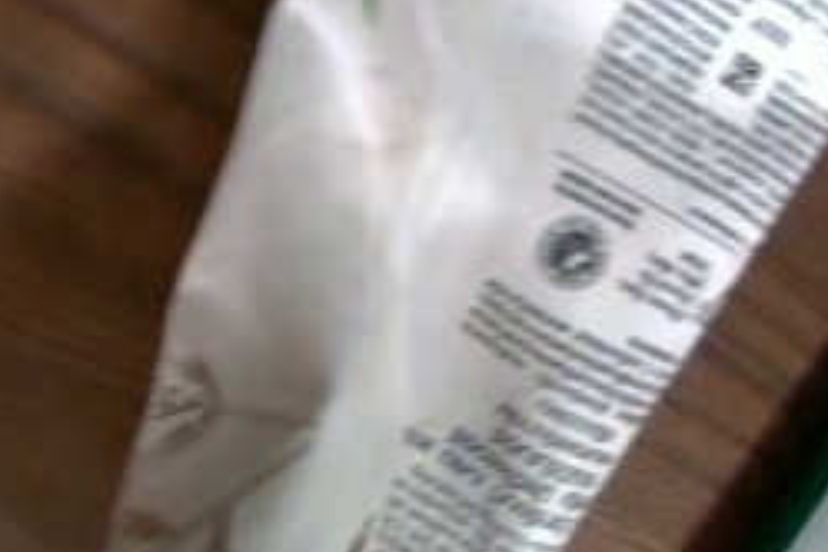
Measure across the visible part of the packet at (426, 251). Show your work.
True span ~ 5.9 cm
Opposite edges: (237, 132), (656, 396)
Span in pixels = sqrt((656 - 237)**2 + (396 - 132)**2) = 495 px
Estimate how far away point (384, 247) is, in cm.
12.2
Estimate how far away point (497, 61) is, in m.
0.116
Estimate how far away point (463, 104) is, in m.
0.118
